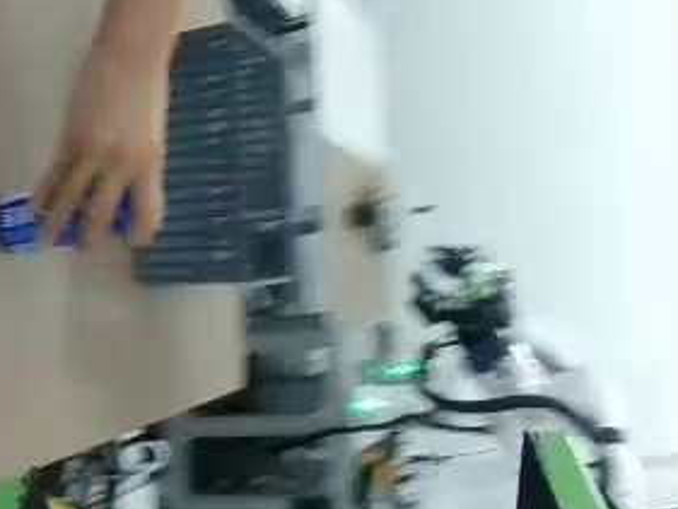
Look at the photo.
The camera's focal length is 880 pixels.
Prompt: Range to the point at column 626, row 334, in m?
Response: 4.184 m

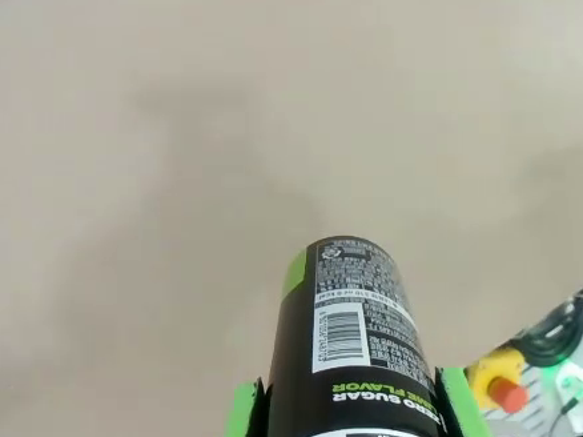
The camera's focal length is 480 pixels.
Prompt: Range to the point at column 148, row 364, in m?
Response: 0.349 m

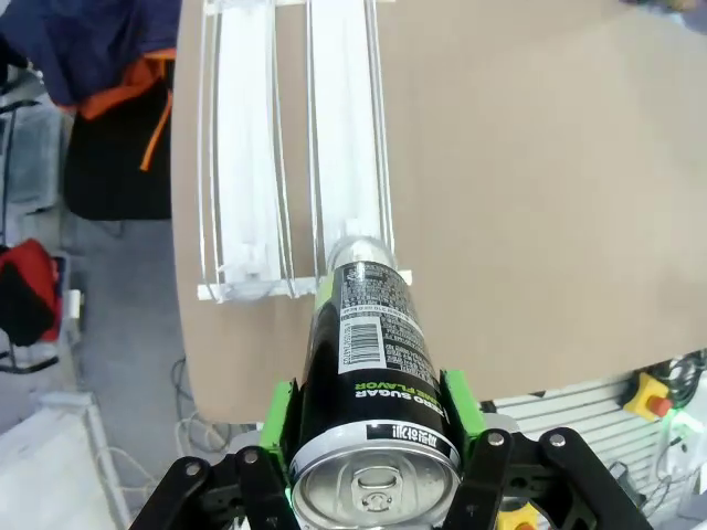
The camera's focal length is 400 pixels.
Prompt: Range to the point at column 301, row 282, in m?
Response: 0.453 m

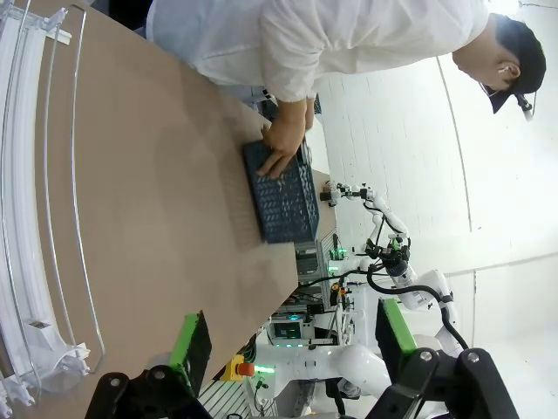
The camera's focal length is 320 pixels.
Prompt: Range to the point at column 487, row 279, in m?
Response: 3.638 m

